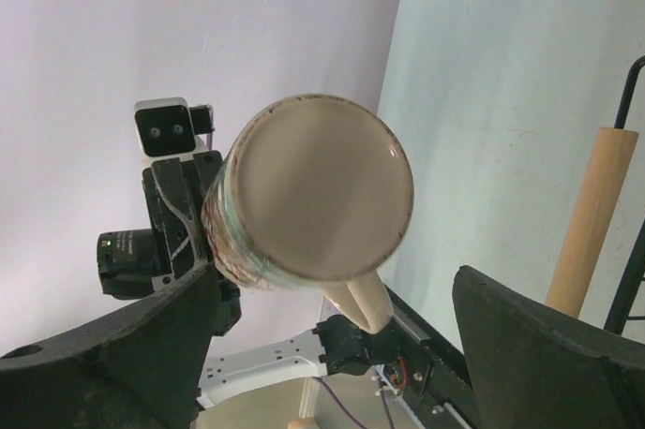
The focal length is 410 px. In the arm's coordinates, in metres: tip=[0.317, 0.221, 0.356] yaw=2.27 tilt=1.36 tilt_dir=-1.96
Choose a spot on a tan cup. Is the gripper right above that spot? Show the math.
Tan cup: pixel (310, 201)
Spot straight below the gripper: (335, 270)
Gap right in the picture ~ 0.000 m
Gap up in the picture ~ 0.025 m
Picture right, in the arm's axes = (cos(yaw), sin(yaw)) = (cos(2.27), sin(2.27)) = (-0.644, 0.765)
Picture up, in the arm's axes = (-sin(yaw), cos(yaw)) = (-0.765, -0.644)
Move = gap right * picture right + gap up * picture up = 0.000 * (-0.644, 0.765) + 0.025 * (-0.765, -0.644) = (-0.019, -0.016) m
Goal = tip + move = (0.317, 0.221) + (-0.019, -0.016) = (0.298, 0.205) m
Distance to move = sqrt((-0.019)**2 + (-0.016)**2) = 0.025 m
Lined up (within 0.02 m)? 0.025 >= 0.02, so no
